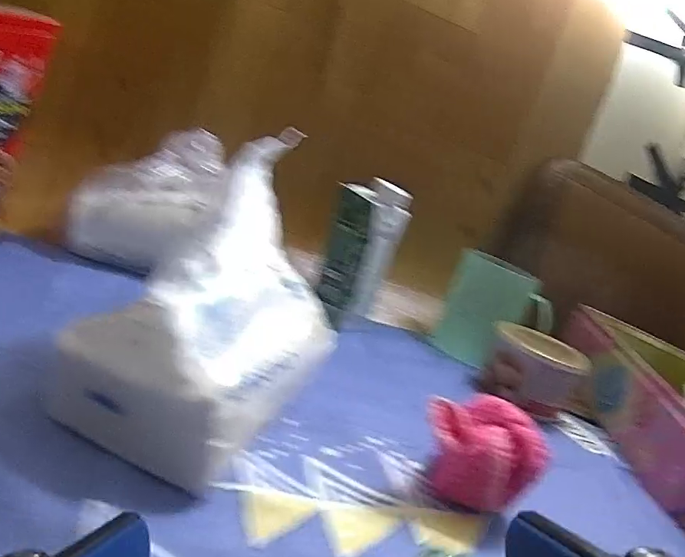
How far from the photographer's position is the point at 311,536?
0.220 meters

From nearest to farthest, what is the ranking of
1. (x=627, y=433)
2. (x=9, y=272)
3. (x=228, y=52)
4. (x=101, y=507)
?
(x=101, y=507) < (x=9, y=272) < (x=627, y=433) < (x=228, y=52)

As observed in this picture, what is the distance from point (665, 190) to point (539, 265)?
0.226 metres

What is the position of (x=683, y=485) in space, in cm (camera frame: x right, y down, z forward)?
(24.7, 13.7, 33.7)

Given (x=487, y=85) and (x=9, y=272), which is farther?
(x=487, y=85)

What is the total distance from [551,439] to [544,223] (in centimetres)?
28.1

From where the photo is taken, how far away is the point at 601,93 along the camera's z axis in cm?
59.1

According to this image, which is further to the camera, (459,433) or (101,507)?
(459,433)

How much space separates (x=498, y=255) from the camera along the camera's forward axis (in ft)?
2.054

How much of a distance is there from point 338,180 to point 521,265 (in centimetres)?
22.2

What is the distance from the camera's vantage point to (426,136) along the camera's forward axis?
0.574m

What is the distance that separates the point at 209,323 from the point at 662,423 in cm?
35.4

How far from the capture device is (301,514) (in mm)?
230

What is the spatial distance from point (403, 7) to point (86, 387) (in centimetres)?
46.8

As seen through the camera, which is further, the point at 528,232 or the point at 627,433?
the point at 528,232

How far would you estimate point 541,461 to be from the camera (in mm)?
269

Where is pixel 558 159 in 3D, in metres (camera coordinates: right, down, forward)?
(0.243, -0.142, 0.608)

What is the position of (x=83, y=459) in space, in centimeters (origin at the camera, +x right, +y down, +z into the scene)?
(-10.9, 7.3, 21.3)

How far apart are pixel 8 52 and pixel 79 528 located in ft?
1.133

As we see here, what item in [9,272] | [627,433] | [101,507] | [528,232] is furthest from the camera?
[528,232]

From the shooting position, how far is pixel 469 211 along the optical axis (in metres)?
0.611

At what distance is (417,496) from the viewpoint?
0.274 metres

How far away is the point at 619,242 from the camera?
0.626 m
